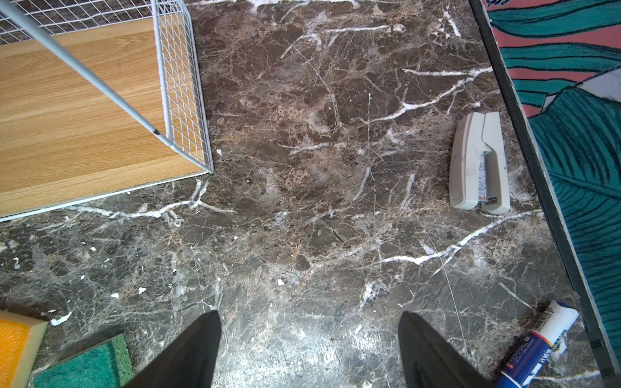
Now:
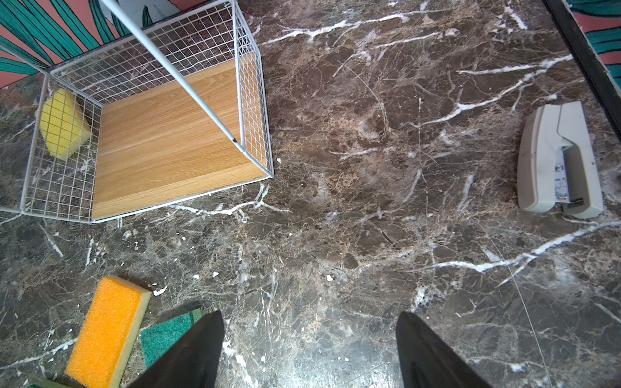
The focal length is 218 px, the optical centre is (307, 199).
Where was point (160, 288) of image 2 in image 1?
[62, 315]
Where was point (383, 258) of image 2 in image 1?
[334, 257]
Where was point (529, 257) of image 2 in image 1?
[455, 248]
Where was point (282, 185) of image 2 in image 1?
[224, 182]
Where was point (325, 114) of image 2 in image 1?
[272, 101]
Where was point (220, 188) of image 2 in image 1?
[143, 185]
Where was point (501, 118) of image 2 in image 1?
[438, 120]
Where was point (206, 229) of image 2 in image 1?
[125, 236]
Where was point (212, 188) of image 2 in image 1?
[130, 185]
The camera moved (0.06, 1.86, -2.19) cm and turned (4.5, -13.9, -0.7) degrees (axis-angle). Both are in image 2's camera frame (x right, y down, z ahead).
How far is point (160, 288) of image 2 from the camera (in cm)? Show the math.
In image 1: (62, 315)
Lens distortion: small, but non-square pixels can throw off triangulation
Estimated depth ≈ 29.9 cm
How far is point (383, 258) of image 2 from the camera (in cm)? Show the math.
In image 1: (334, 257)
Lens distortion: small
Without the rotation = (334, 257) rotated by (-4.5, 13.9, 0.7) degrees = (391, 281)
Shift in y = 281 - 258 = 23 px
Pixels from centre = 281 - 199 = 82 px
Depth = (focal length * move down - pixels from centre * move ahead) / shift = (218 * 1.86 - 82 * (-2.19)) / 23 = (405.48 - (-179.58)) / 23 = 585.06 / 23 = 25.4 cm
